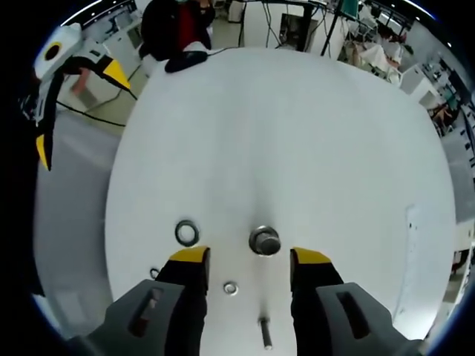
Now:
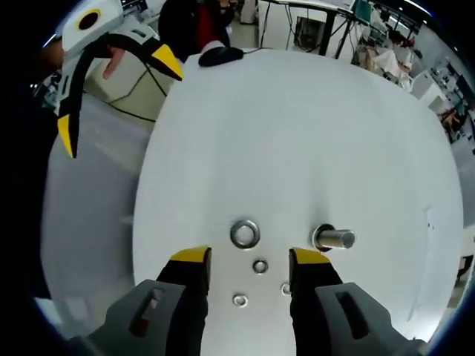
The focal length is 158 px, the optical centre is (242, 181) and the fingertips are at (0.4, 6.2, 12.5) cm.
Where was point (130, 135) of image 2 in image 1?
[102, 143]
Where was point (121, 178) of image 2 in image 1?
[95, 183]
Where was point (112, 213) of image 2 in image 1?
[89, 217]
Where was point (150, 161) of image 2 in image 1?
[120, 166]
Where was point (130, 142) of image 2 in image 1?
[102, 149]
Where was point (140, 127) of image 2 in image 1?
[111, 135]
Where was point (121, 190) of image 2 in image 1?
[95, 194]
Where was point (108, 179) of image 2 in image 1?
[84, 186]
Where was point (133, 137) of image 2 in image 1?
[104, 145]
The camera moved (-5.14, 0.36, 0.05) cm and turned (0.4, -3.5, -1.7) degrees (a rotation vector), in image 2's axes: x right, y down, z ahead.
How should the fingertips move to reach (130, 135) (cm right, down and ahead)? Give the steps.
In image 1: (102, 143)
Lens distortion: too large to triangulate
Depth by eye ≈ 21.4 cm
Right of the camera ≈ -19.3 cm
Down from the camera ≈ -7.9 cm
From the fingertips = (right, down, depth) − fingertips = (-19.3, -7.9, 21.4) − (0.4, 6.2, 12.5) = (-19.7, -14.1, 8.9) cm
Would closing now pinch that exact spot? no
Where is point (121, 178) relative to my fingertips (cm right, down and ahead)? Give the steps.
In image 1: (95, 183)
Lens distortion: too large to triangulate
Depth by eye ≈ 20.1 cm
Right of the camera ≈ -19.7 cm
Down from the camera ≈ -0.5 cm
From the fingertips = (right, down, depth) − fingertips = (-19.7, -0.5, 20.1) − (0.4, 6.2, 12.5) = (-20.1, -6.7, 7.6) cm
Would closing now pinch that exact spot? no
